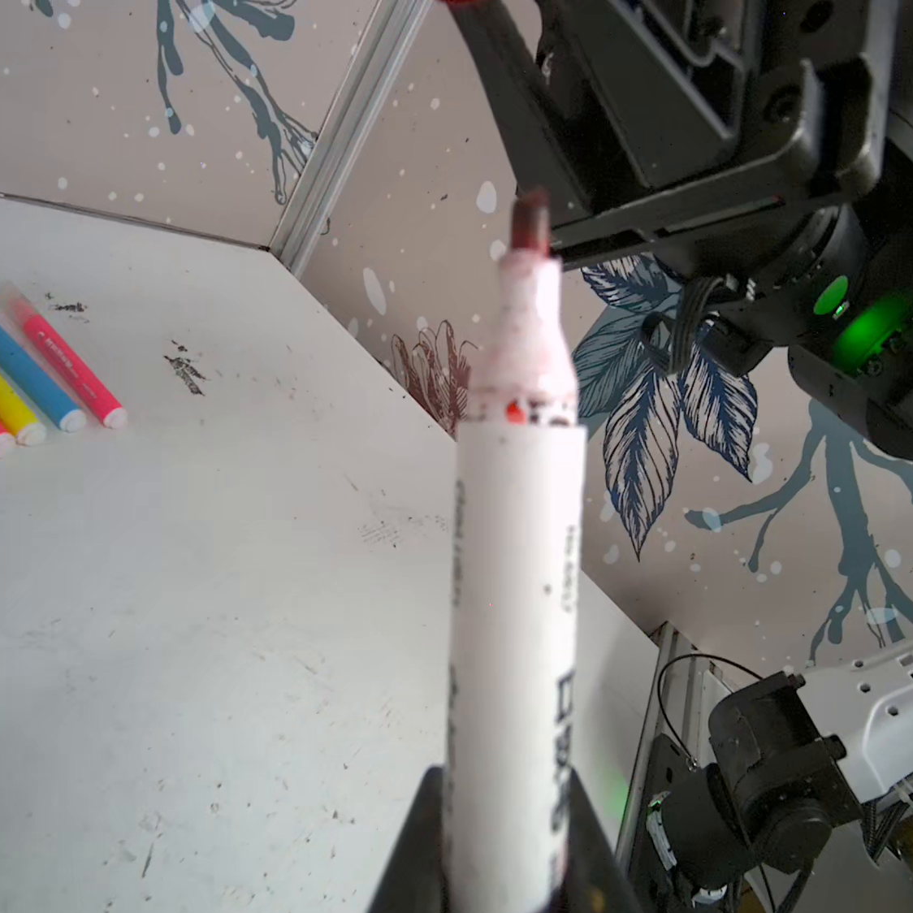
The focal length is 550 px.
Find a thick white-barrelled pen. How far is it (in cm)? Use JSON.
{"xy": [518, 434], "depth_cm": 5.8}
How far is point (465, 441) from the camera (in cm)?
6.0
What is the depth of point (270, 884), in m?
0.247
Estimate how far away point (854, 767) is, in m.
0.324
